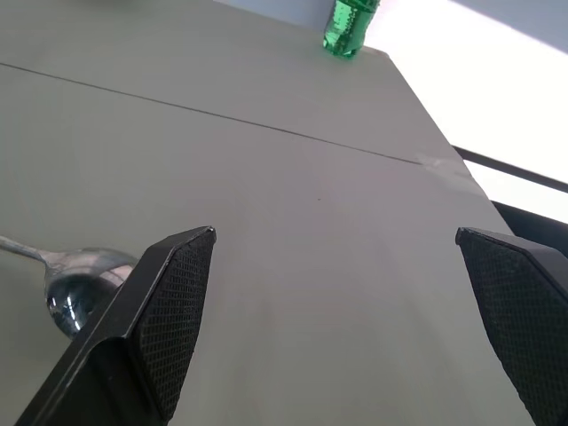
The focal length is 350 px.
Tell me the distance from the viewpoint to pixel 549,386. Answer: Around 6.5 centimetres.
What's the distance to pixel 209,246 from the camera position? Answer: Around 9.8 centimetres.
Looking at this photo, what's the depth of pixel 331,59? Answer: Around 55.9 centimetres.
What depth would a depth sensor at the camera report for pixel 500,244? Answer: Around 8.1 centimetres.
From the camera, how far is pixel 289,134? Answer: Around 31.2 centimetres.
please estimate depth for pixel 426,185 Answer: Around 32.7 centimetres.
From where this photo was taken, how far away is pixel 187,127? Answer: Around 27.2 centimetres.
